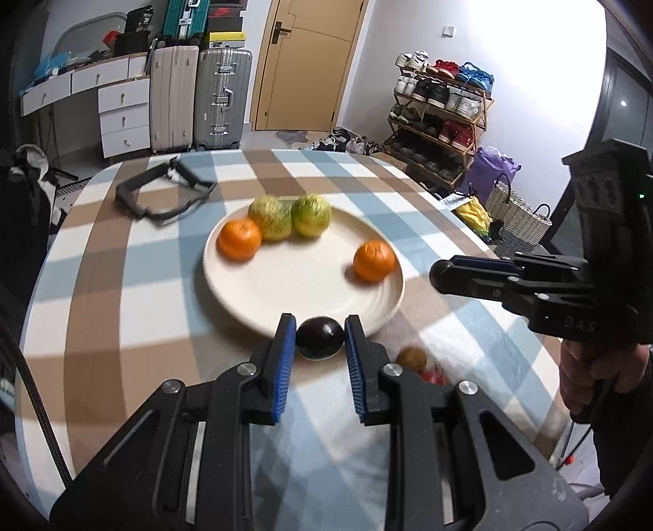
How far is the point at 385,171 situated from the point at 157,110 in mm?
1448

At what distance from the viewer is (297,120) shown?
220.7cm

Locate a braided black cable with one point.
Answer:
(39, 409)

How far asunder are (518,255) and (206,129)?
67.74 inches

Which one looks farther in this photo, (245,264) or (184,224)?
(184,224)

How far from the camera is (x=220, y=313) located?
7.79 inches

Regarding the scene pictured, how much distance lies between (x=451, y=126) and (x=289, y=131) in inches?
59.53

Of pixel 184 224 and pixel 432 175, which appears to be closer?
pixel 184 224

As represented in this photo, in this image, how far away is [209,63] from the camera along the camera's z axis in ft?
3.490

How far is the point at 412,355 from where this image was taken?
0.179 metres

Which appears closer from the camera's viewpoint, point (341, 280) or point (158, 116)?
point (341, 280)

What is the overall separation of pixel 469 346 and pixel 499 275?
0.116 meters

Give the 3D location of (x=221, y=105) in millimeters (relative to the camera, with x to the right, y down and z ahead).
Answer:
(-623, -955, 1309)

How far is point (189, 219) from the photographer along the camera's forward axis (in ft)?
0.920

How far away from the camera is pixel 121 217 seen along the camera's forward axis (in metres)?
0.252

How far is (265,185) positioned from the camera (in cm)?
37.7

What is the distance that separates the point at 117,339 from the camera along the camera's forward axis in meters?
0.149

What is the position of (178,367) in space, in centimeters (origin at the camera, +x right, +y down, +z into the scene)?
(-10.5, 8.3, 15.3)
